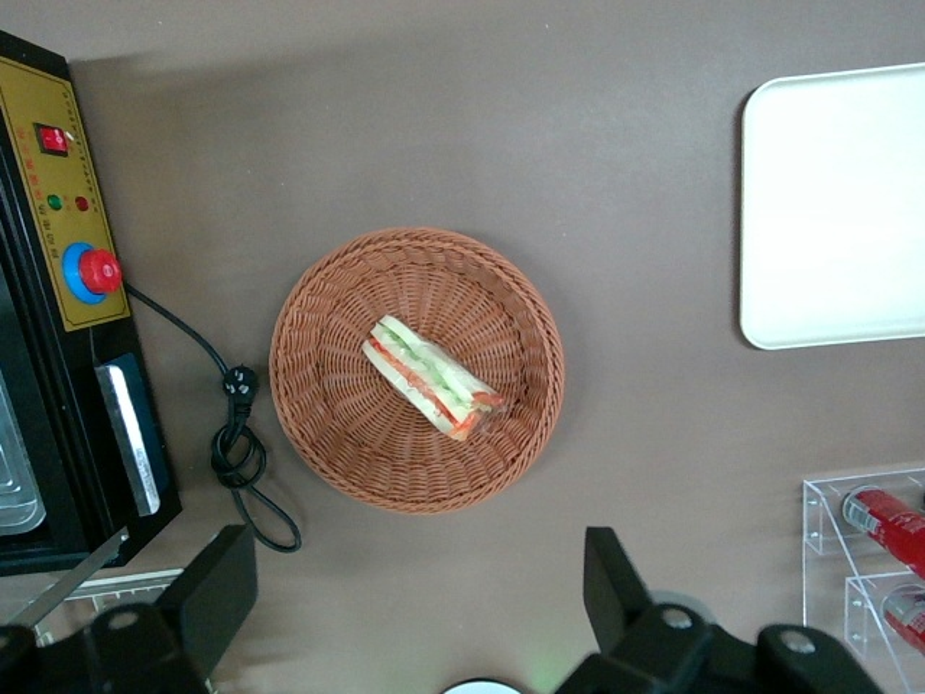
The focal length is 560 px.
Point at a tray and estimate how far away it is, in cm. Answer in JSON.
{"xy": [839, 203], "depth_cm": 55.8}
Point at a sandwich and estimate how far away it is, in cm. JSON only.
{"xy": [431, 379], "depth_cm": 51.1}
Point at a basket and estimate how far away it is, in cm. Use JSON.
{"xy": [333, 376], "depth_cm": 60.0}
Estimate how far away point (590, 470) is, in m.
0.630
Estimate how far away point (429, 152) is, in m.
0.558
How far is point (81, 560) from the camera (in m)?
0.495
